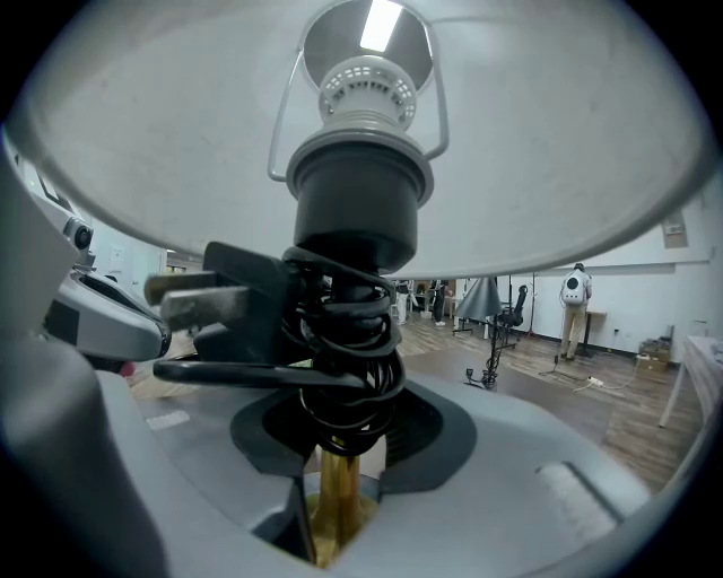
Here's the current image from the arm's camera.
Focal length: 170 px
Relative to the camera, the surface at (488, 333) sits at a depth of 286.8 centimetres.
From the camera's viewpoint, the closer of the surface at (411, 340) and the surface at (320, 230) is the surface at (320, 230).
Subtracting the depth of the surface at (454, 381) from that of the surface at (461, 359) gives 17.1 centimetres.
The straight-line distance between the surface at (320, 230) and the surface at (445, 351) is 93.9 centimetres.
